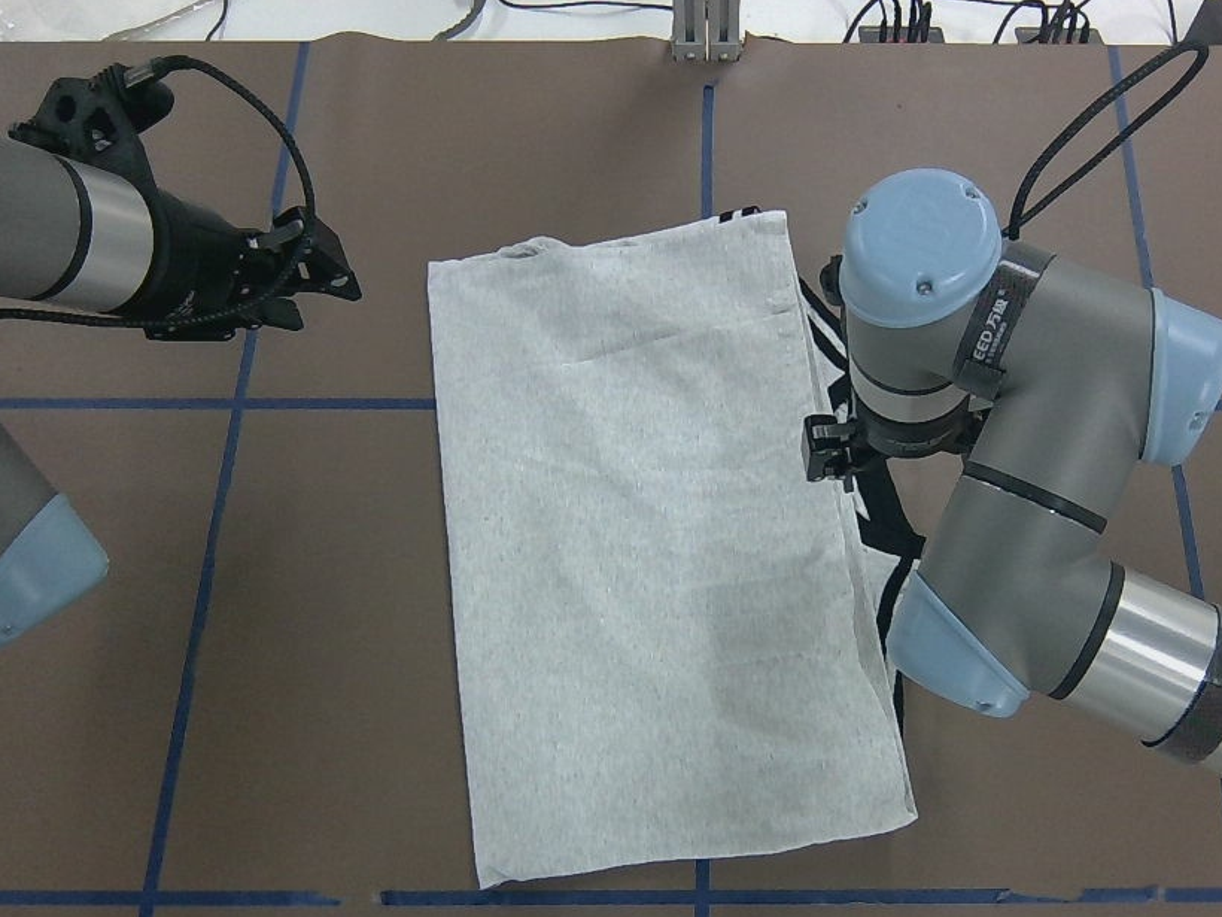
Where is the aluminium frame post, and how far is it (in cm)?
(704, 27), 99.3 cm
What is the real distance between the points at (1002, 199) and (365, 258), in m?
0.590
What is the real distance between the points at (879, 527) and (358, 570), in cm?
42.5
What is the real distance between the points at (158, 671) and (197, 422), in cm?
21.6
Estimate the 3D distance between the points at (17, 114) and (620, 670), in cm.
80.3
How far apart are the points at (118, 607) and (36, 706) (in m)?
0.091
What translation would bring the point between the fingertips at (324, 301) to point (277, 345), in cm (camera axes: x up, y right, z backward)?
0.0, -10.9, -17.4
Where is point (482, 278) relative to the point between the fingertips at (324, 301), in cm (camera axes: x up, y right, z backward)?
6.2, 6.8, -18.6
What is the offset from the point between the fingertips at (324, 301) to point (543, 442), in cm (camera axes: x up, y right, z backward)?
-8.8, 13.0, -14.1
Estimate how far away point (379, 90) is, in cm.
101.5
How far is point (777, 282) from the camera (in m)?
0.923
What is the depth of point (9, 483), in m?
0.519
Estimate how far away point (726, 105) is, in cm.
101.5
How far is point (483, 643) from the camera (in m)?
0.810
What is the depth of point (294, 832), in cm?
76.7
